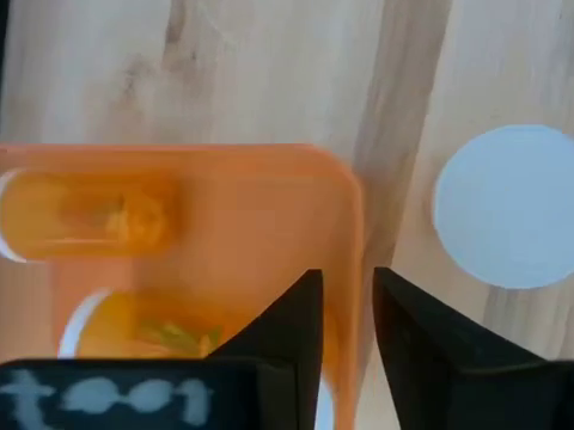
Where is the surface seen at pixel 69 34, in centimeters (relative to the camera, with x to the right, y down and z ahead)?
(-11.5, -9.6, 21.4)

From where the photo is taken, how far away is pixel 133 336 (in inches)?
7.20

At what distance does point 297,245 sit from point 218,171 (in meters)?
0.054

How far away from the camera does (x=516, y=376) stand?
0.040 metres

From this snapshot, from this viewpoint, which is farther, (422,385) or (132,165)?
(132,165)

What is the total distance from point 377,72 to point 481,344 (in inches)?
5.56

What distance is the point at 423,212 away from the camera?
17.1 cm

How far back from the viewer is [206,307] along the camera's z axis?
20.0 centimetres

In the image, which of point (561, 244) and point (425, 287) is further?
point (425, 287)

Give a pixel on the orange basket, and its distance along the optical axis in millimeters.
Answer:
[170, 281], 204 millimeters

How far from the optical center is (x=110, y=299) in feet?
0.661

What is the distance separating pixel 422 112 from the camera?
16.8 cm

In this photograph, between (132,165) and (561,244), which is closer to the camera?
(561,244)

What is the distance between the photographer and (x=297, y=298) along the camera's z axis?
8.5 centimetres

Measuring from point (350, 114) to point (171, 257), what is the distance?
0.115 meters

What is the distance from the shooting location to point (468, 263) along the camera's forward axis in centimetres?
10.5

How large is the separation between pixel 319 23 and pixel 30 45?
0.160 meters

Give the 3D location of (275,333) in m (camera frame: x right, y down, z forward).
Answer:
(-0.002, 0.021, 0.068)
